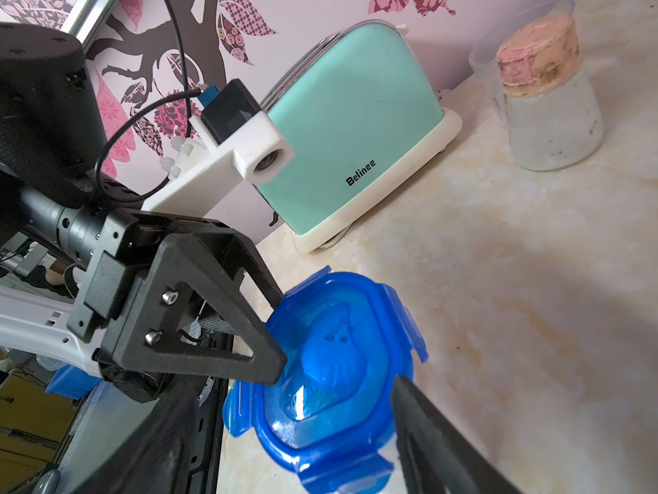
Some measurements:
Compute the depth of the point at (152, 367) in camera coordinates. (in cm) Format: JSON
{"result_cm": 12.6}
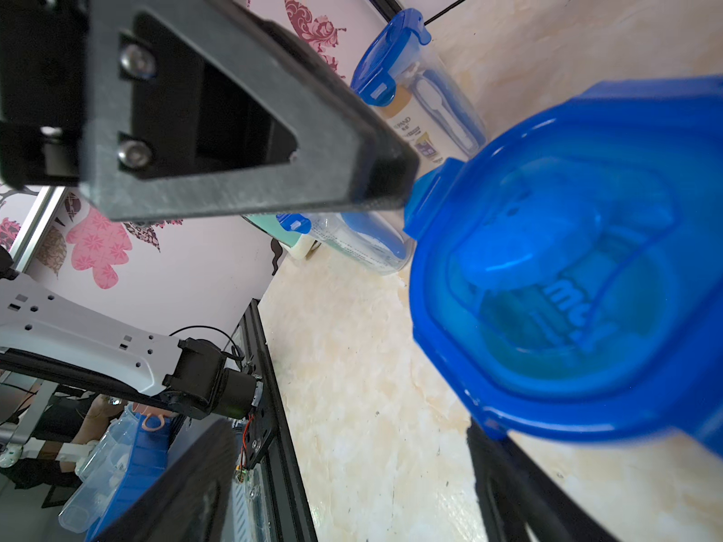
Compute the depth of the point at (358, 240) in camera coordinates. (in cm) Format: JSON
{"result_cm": 32.5}
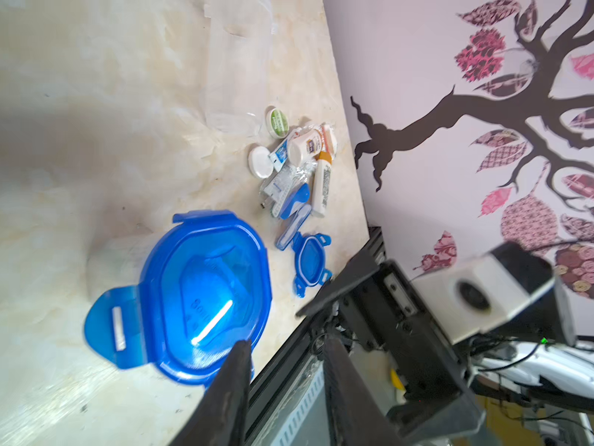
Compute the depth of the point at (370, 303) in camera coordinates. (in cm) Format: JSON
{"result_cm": 24.2}
